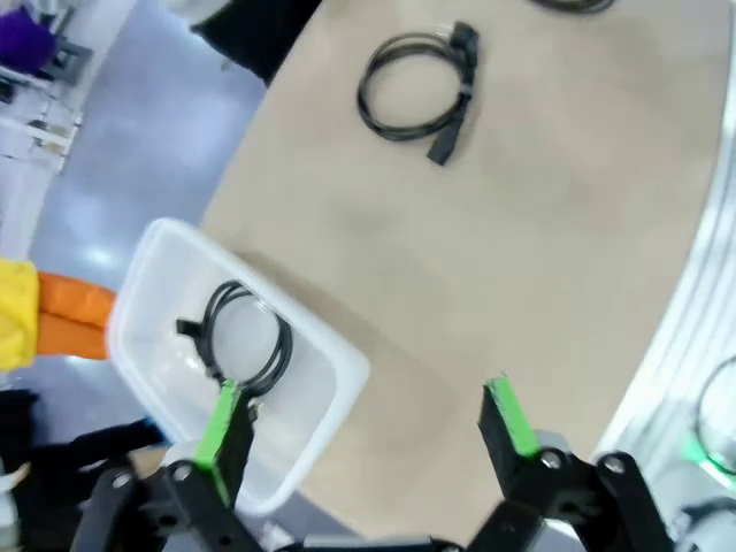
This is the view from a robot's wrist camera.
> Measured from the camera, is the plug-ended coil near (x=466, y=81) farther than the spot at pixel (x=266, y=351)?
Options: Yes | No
No
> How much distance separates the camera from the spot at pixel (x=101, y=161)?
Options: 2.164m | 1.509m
2.164m
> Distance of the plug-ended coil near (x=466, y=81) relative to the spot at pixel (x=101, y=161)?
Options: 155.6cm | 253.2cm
253.2cm
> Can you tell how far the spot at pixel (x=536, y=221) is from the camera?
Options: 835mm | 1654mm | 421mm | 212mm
421mm
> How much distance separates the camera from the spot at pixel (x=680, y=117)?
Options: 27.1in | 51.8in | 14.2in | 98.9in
14.2in
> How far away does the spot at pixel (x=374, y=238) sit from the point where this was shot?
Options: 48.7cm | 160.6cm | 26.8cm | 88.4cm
48.7cm
